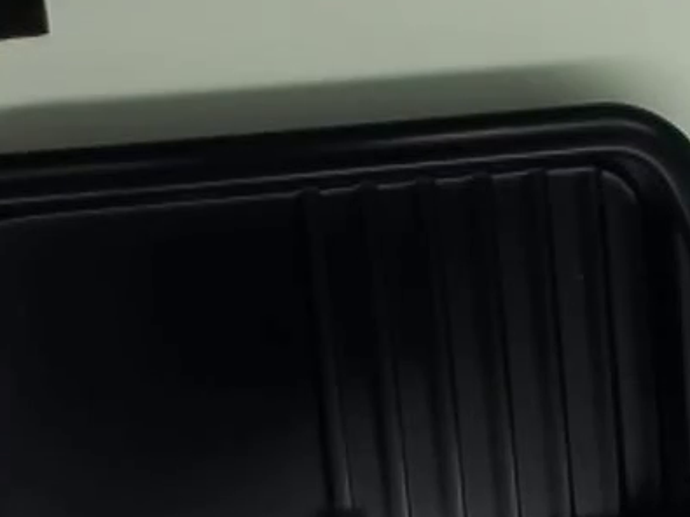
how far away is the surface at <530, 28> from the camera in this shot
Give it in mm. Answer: roughly 395 mm
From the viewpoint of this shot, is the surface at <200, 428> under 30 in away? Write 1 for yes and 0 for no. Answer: 1
